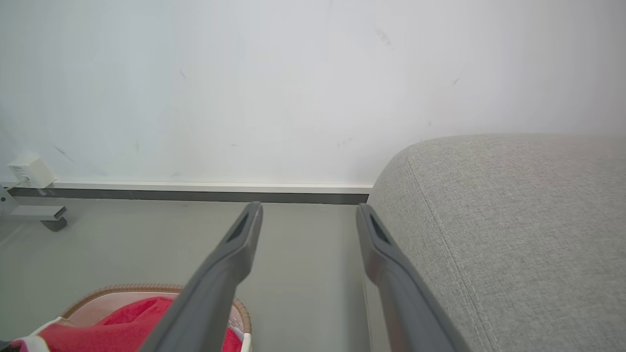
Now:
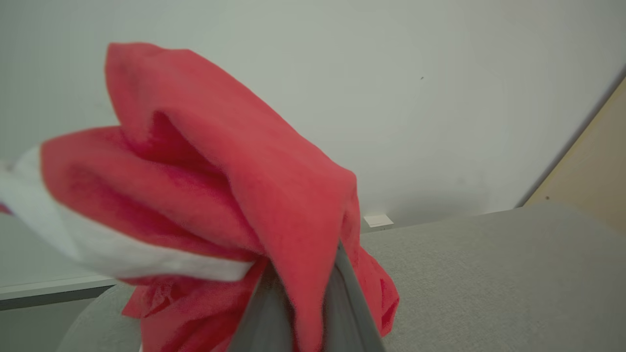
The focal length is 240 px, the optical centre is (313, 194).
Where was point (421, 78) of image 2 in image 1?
out of view
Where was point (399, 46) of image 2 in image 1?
out of view
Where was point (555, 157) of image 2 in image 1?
out of view
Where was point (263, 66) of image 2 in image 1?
out of view
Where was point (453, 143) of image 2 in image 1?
out of view
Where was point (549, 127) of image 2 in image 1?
out of view
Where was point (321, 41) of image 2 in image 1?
out of view
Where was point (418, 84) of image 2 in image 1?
out of view
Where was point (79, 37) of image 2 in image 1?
out of view
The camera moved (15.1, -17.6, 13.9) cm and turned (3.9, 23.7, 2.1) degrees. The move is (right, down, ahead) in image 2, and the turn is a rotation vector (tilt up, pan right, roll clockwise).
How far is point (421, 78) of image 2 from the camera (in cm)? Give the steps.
Same point in image 1: out of view, so can't triangulate
Depth by eye ≈ 40.6 cm
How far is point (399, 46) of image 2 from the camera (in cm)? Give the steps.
Same point in image 1: out of view, so can't triangulate
Depth by eye ≈ 36.5 cm
